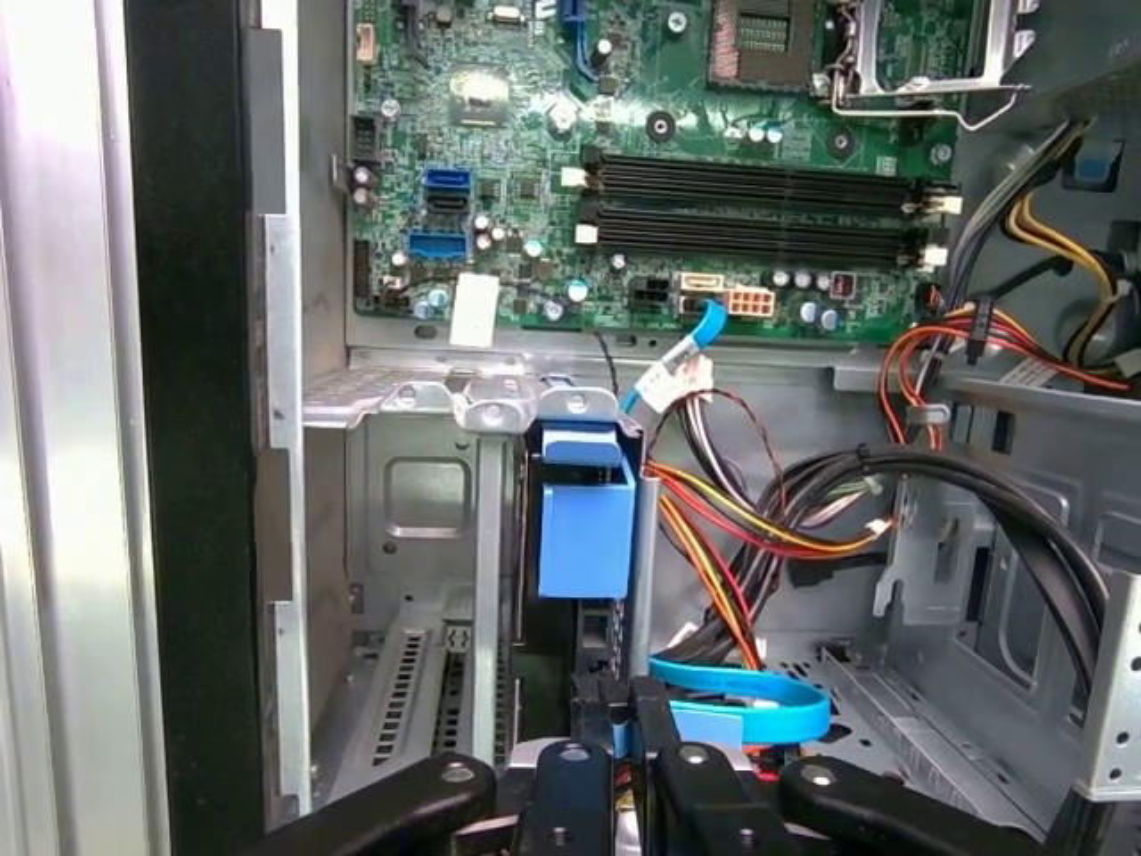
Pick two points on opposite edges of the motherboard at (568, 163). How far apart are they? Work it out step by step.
Physical size ~ 24.7 cm
Edges: (350, 158), (949, 174)
Size in pixels = sqrt((949 - 350)**2 + (174 - 158)**2) = 599 px
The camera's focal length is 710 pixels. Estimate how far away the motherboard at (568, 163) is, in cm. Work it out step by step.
Distance from the camera = focal length * physical size / size in pixels = 710 * 24.7 / 599 = 29.3 cm
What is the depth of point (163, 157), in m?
0.123
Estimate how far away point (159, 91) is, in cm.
12.1
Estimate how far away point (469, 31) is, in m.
0.270
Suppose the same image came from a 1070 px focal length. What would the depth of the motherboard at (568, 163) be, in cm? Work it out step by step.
Distance from the camera = focal length * physical size / size in pixels = 1070 * 24.7 / 599 = 44.1 cm
